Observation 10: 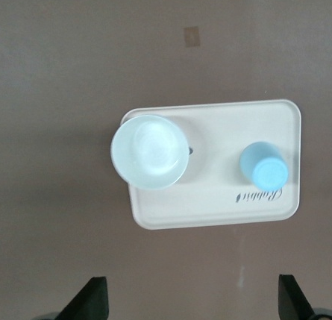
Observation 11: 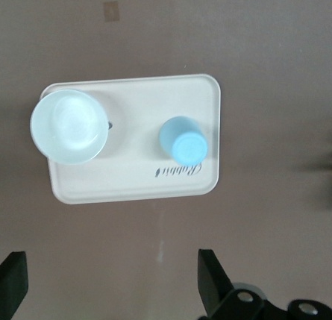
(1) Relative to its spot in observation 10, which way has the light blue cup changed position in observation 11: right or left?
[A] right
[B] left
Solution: [B] left
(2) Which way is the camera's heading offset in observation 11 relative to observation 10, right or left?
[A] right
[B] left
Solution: [A] right
